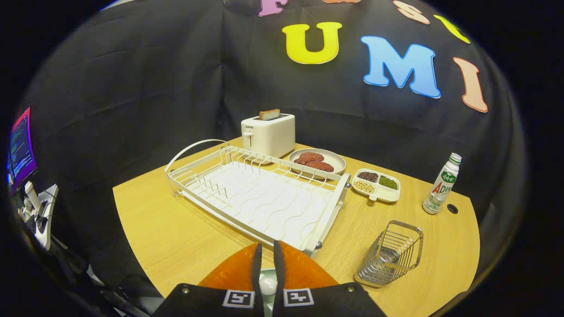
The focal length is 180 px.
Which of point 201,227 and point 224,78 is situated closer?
point 201,227

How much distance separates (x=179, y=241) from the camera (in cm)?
27.7

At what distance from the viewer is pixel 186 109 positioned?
2.847 ft

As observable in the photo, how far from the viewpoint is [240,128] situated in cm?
107.1

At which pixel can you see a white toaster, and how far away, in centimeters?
(268, 134), 55.0 centimeters

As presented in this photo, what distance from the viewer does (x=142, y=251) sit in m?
0.23

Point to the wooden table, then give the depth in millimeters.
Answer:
(173, 237), 286 millimeters

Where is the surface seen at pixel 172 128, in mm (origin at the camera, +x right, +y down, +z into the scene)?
(-601, -208, 839)

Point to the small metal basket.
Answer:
[390, 253]

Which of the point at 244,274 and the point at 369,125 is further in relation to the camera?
the point at 369,125

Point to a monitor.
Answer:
(21, 150)

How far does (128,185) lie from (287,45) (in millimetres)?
974

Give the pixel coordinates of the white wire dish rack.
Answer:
(254, 199)

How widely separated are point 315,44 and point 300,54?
9.5 cm

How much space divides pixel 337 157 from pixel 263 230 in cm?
43.2

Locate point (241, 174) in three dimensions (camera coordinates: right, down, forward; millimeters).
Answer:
(-123, 54, 530)

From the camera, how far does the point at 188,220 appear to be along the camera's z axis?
34.0 cm

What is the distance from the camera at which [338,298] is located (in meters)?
0.05

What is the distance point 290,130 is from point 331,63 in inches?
15.92

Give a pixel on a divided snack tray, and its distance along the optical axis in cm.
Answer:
(377, 184), 46.9 cm

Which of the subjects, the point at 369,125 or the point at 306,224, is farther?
the point at 369,125

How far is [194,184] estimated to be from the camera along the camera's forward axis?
462 millimetres

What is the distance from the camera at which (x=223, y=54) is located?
88.6cm
